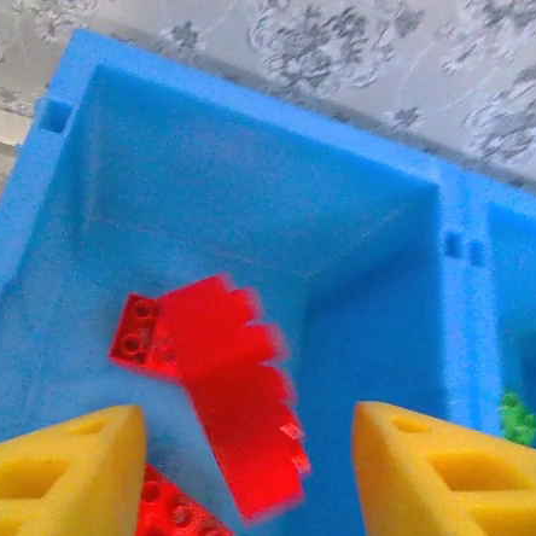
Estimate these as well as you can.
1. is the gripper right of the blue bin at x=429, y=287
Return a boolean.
False
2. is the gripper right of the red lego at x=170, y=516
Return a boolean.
True
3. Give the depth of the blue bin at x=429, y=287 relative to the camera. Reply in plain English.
Along the camera's viewing axis, the blue bin at x=429, y=287 is 169 mm out.
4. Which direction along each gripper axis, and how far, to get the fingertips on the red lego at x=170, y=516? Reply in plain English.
In the end effector's own frame, reaching the red lego at x=170, y=516 takes a move of 30 mm to the left, 106 mm down and 56 mm forward.
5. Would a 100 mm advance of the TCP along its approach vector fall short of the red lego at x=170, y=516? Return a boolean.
False
